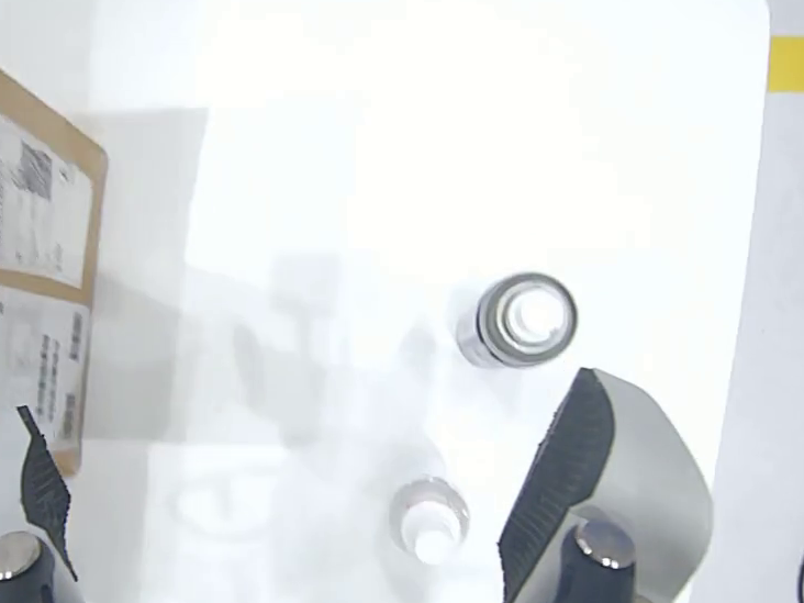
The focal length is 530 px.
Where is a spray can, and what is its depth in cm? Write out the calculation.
Pixel: (524, 319)
Opposite edges: (516, 274), (516, 367)
Size in pixels = 367 - 274 = 93 px
Physical size ≈ 4.1 cm
Distance = focal length * physical size / size in pixels = 530 * 4.1 / 93 = 23.4 cm
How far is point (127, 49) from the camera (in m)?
0.37
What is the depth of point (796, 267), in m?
0.79
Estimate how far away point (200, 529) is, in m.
0.36
